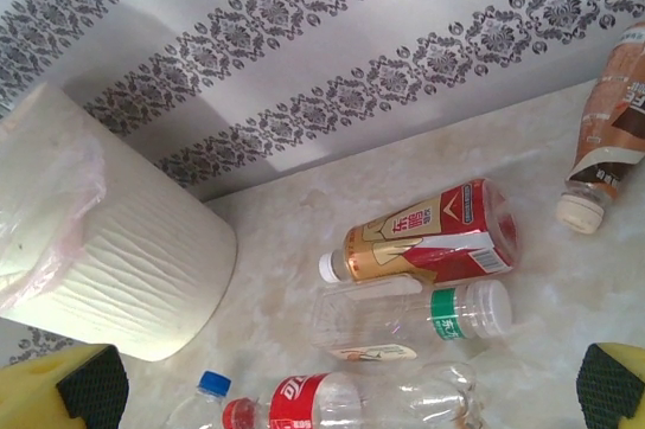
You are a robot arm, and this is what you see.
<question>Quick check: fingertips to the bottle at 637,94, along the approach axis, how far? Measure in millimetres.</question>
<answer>about 262 millimetres</answer>
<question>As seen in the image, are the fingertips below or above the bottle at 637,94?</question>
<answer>below</answer>
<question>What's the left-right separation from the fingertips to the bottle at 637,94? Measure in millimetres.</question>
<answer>right by 207 millimetres</answer>
